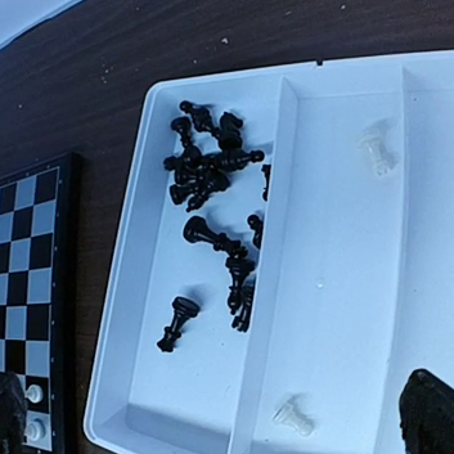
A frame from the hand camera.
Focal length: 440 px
Prompt: From the tips of the fingers, how far forward along the approach axis is the white moulded tray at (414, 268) in millimetres? Write numbers in words.
Response: One hundred twenty-eight millimetres

Prompt: Lateral offset, tool tip to the white moulded tray in millimetres? Write numbers in words.
Response: Right by one hundred nineteen millimetres

